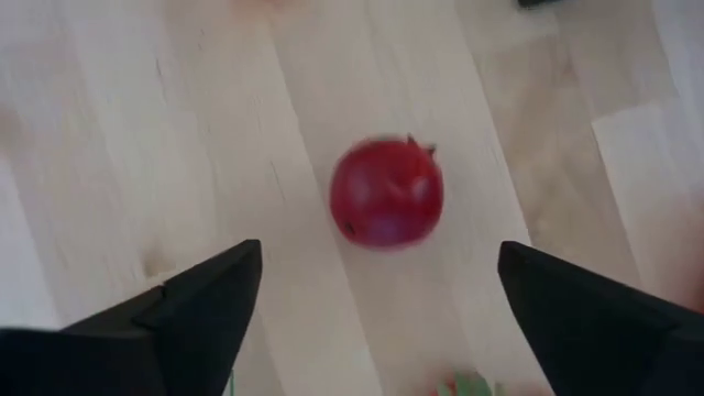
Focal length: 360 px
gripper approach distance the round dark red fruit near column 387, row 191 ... 0.033 metres
